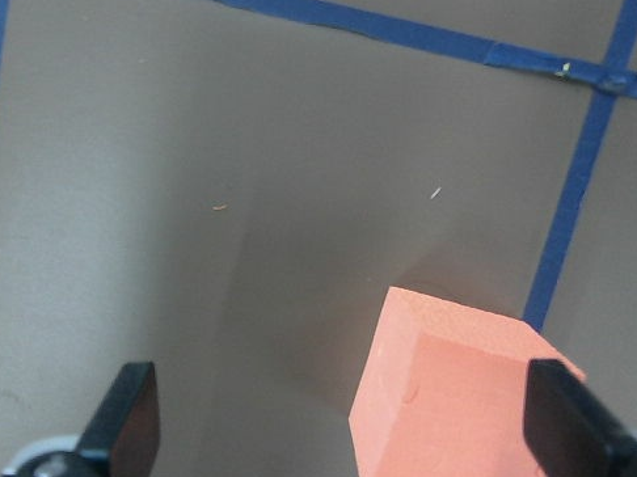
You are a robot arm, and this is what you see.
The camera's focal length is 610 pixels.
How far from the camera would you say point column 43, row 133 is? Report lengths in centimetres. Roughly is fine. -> 24 cm
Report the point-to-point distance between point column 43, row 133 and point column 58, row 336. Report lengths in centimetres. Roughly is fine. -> 9 cm
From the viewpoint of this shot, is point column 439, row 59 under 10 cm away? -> no
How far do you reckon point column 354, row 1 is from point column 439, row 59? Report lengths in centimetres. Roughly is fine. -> 4 cm
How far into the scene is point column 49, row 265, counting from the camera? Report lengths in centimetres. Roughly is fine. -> 25 cm
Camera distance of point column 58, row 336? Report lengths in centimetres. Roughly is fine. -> 26 cm
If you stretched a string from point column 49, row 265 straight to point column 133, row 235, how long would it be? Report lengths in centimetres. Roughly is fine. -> 4 cm
